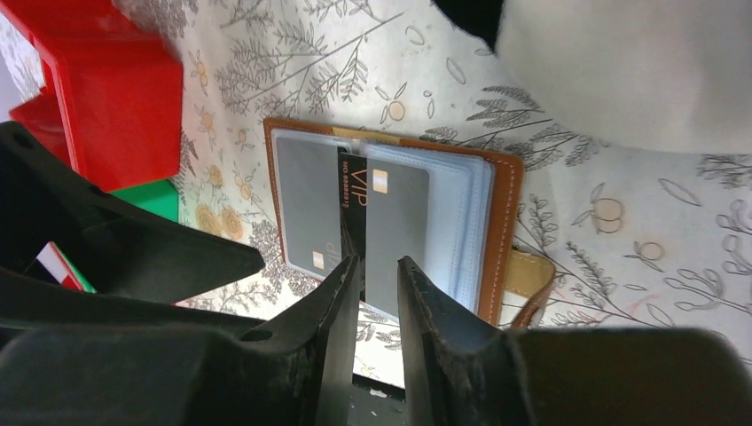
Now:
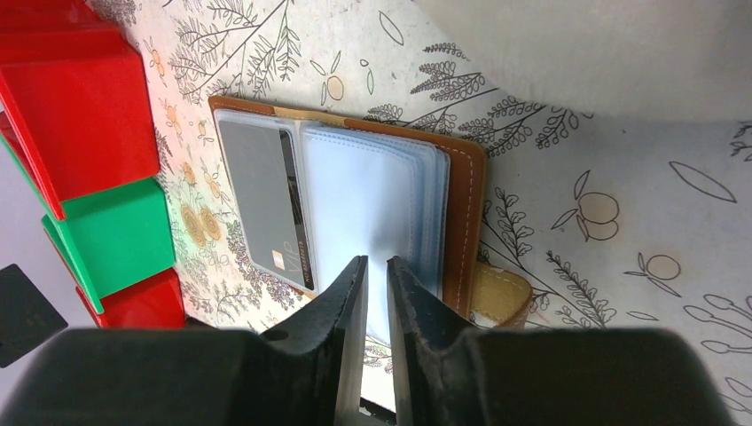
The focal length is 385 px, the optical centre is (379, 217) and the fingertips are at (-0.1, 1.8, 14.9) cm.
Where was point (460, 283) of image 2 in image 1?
[495, 267]
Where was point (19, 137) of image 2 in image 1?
[68, 132]
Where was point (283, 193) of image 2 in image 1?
[332, 200]
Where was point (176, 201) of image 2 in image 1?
[191, 202]
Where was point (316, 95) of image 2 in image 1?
[376, 115]
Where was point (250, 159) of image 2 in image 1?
[302, 170]
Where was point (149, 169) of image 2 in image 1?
[168, 171]
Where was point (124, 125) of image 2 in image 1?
[154, 128]
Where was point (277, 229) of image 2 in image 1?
[320, 232]
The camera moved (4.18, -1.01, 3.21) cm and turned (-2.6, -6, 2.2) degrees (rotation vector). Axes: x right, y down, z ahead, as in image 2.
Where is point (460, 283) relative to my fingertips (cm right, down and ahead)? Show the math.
Match in image 1: (495, 267)
Lens distortion: small
With the camera's turn undone = (495, 267) rotated by (2.6, 6, -2.2) degrees = (541, 245)
Parallax in x = 541 - 460 = 81 px
Pixels from centre = 541 - 379 = 162 px
Depth = (focal length · move right - pixels from centre · move ahead) / parallax = (385 · 4.18 - 162 · 3.21) / 81 = (1609.3 - 520.02) / 81 = 1089.28 / 81 = 13.4 cm
Right of the camera = (x - centre x) · depth / focal length = (460 - 379) · 13.4 / 385 = 2.8 cm
Down from the camera = (y - centre y) · depth / focal length = (283 - 217) · 13.4 / 385 = 2.3 cm
From the fingertips = (right, down, depth) - fingertips = (2.8, 2.3, 13.4) - (-0.1, 1.8, 14.9) = (2.9, 0.5, -1.5) cm
Would closing now pinch that exact spot? maybe
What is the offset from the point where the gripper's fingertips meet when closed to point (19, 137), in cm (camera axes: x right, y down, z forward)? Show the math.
Match in image 1: (68, 132)
Lens distortion: small
With the camera's turn undone = (68, 132) rotated by (2.6, 6, -2.2) degrees = (124, 131)
Parallax in x = 124 - 19 = 105 px
Pixels from centre = 124 - 379 = -255 px
Depth = (focal length · move right - pixels from centre · move ahead) / parallax = (385 · 4.18 - (-255) · 3.21) / 105 = (1609.3 - (-818.55)) / 105 = 2427.85 / 105 = 23.1 cm
Right of the camera ≈ -21.9 cm
Down from the camera ≈ -4.9 cm
From the fingertips = (right, down, depth) - fingertips = (-21.9, -4.9, 23.1) - (-0.1, 1.8, 14.9) = (-21.8, -6.7, 8.2) cm
Would closing now pinch that exact spot? no
